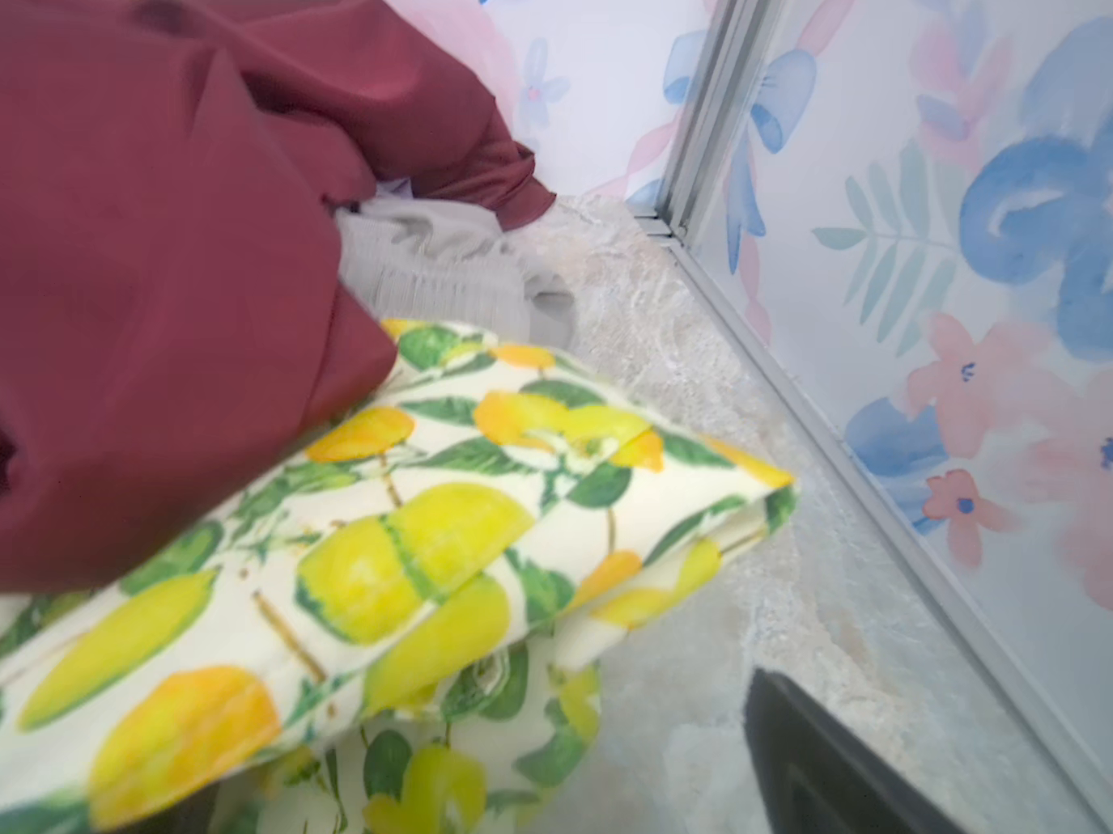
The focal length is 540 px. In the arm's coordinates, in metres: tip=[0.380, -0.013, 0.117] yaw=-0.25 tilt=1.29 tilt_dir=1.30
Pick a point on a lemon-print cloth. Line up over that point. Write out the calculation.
Lemon-print cloth: at (506, 512)
Going straight down, the gripper lands at: (482, 701)
Gap right in the picture ≈ 0.001 m
Gap up in the picture ≈ 0.017 m
Picture right, in the arm's axes = (cos(yaw), sin(yaw)) = (cos(-0.25), sin(-0.25)) = (0.969, -0.247)
Picture up, in the arm's axes = (-sin(yaw), cos(yaw)) = (0.247, 0.969)
Move = gap right × picture right + gap up × picture up = 0.001 × (0.969, -0.247) + 0.017 × (0.247, 0.969) = (0.005, 0.016) m
Target = tip + move = (0.380, -0.013) + (0.005, 0.016) = (0.385, 0.003) m
Length of the move = √(0.005² + 0.016²) = 0.017 m
Already lined up (within 0.02 m)? 0.017 < 0.02, so yes
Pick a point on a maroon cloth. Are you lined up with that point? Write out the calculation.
Maroon cloth: at (53, 172)
Going straight down, the gripper lands at: (482, 701)
Gap right in the picture ≈ -0.111 m
Gap up in the picture ≈ 0.100 m
Picture right, in the arm's axes = (cos(yaw), sin(yaw)) = (cos(-0.25), sin(-0.25)) = (0.969, -0.247)
Picture up, in the arm's axes = (-sin(yaw), cos(yaw)) = (0.247, 0.969)
Move = gap right × picture right + gap up × picture up = -0.111 × (0.969, -0.247) + 0.100 × (0.247, 0.969) = (-0.083, 0.124) m
Target = tip + move = (0.380, -0.013) + (-0.083, 0.124) = (0.297, 0.111) m
Length of the move = √((-0.083)² + 0.124²) = 0.149 m
Lined up (within 0.02 m)? 0.149 ≥ 0.02, so no
